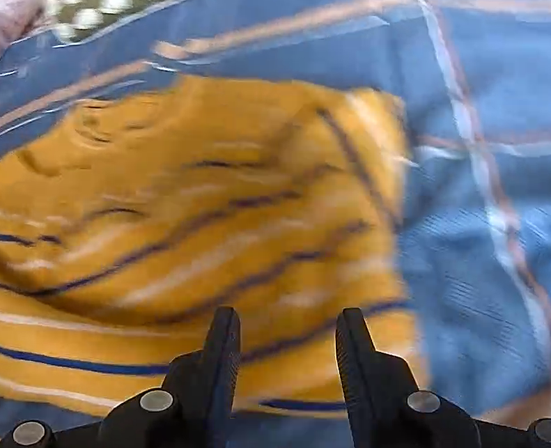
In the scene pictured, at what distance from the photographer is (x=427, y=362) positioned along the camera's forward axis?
18.5 centimetres

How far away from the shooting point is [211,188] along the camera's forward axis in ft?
0.808

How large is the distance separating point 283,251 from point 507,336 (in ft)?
0.395

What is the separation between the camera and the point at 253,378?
194 mm

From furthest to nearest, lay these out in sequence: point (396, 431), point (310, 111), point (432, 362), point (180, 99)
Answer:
point (180, 99) > point (310, 111) > point (432, 362) > point (396, 431)

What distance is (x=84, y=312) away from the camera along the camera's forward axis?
0.230 metres

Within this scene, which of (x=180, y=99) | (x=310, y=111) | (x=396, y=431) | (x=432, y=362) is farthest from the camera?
(x=180, y=99)

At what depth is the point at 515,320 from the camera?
18.2 cm

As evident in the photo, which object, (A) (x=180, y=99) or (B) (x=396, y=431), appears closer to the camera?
(B) (x=396, y=431)

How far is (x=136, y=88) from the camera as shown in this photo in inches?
16.67

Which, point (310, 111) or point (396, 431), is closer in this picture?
point (396, 431)

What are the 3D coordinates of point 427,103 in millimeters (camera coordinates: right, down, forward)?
(112, -89, 294)

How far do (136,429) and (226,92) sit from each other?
304 mm

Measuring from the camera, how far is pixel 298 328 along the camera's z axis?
19.9cm

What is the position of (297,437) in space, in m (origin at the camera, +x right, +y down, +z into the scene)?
(0.010, 0.101, 0.185)

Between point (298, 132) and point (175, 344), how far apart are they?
0.149 m

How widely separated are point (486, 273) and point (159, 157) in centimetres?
22.9

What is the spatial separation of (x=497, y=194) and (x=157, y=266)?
0.193 m

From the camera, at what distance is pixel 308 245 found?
8.51 inches

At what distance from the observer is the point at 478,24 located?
332 millimetres

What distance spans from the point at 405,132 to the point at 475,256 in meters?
0.101

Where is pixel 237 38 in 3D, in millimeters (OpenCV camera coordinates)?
(-42, -200, 431)
